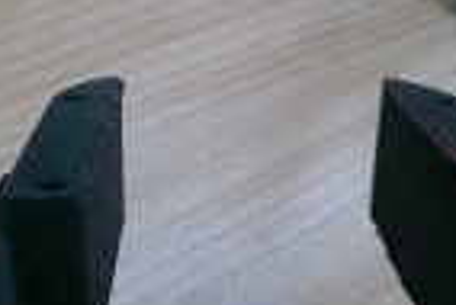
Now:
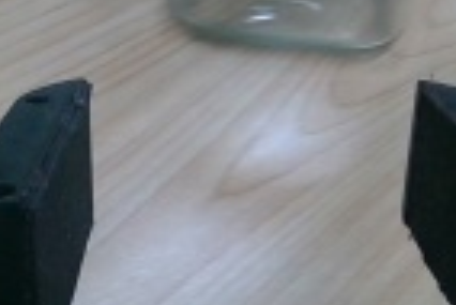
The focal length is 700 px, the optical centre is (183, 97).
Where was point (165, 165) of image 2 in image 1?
hidden
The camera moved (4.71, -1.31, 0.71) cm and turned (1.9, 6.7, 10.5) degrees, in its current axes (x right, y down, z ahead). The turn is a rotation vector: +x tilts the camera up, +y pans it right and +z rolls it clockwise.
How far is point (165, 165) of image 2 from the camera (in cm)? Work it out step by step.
Match in image 1: hidden, so can't triangulate
Depth ≈ 17.4 cm
